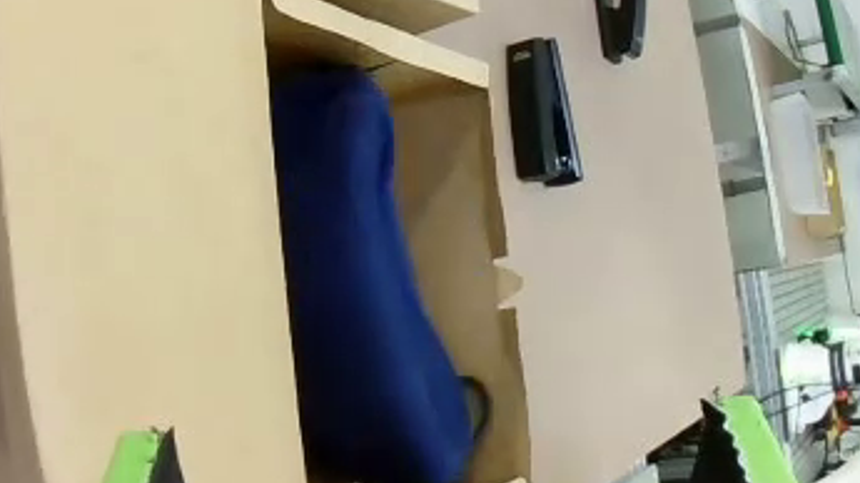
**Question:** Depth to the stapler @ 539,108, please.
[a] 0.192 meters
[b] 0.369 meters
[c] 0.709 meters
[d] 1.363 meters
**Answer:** c

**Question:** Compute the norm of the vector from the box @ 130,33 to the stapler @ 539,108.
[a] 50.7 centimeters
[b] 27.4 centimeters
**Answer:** a

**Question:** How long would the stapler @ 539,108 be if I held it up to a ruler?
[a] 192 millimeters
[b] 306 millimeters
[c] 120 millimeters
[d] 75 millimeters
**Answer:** c

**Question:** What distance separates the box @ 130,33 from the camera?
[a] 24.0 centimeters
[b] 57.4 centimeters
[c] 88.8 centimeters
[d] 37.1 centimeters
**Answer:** a

